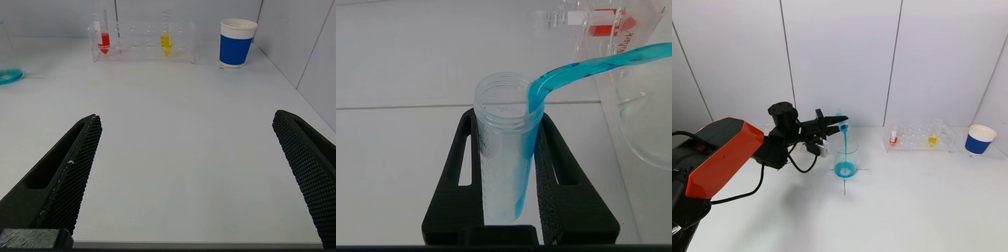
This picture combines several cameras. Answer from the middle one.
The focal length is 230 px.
<question>20 centimetres: is the surface at x=371, y=23 farther than that from the camera? Return a boolean.</question>
<answer>true</answer>
<question>Is the surface at x=374, y=211 further back in the scene than the surface at x=337, y=32? Return a boolean.</question>
<answer>false</answer>
<question>depth from camera for the surface at x=587, y=231
Roughly is fine. Don't use digits.</question>
<answer>seven centimetres</answer>
<question>Q: distance between the surface at x=519, y=136 and the surface at x=587, y=231? Roughly is fine. Don't use digits.</question>
<answer>five centimetres</answer>
<question>depth from camera for the surface at x=385, y=242
Roughly is fine. Don't use digits.</question>
<answer>thirty-one centimetres</answer>
